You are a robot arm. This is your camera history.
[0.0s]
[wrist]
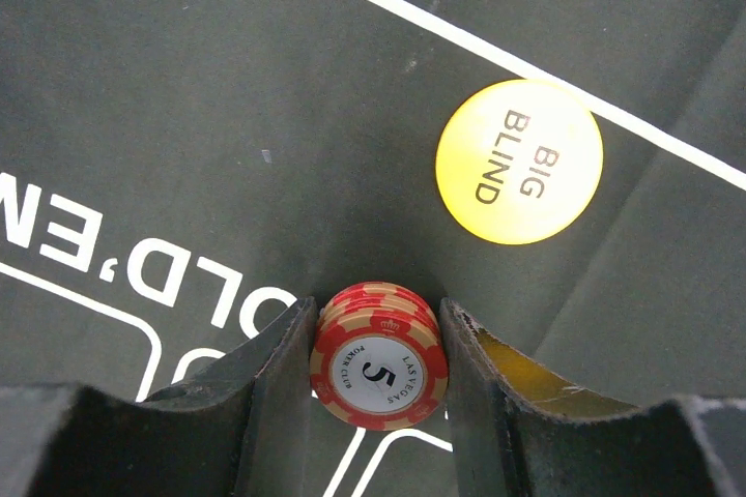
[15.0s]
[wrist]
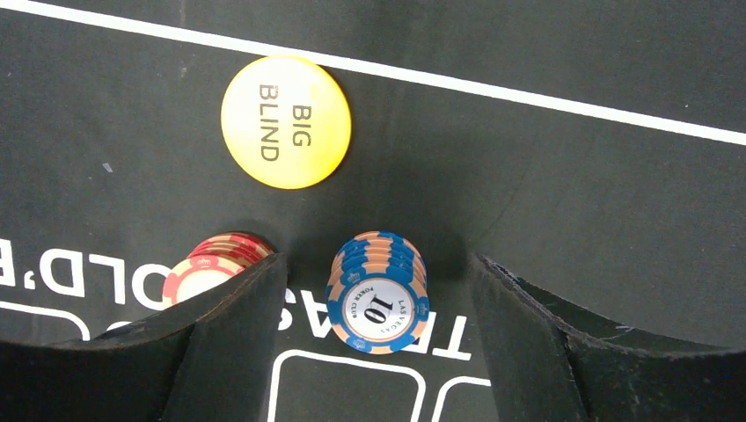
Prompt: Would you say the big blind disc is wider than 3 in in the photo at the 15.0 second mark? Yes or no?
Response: no

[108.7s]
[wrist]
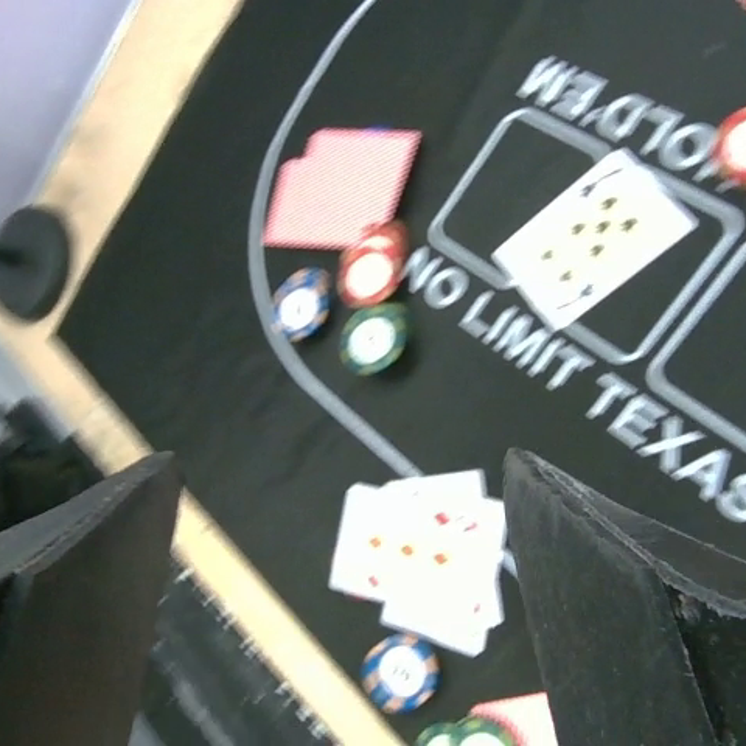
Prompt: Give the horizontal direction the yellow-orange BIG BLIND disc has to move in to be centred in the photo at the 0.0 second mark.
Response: left

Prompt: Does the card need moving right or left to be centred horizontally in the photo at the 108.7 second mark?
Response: left

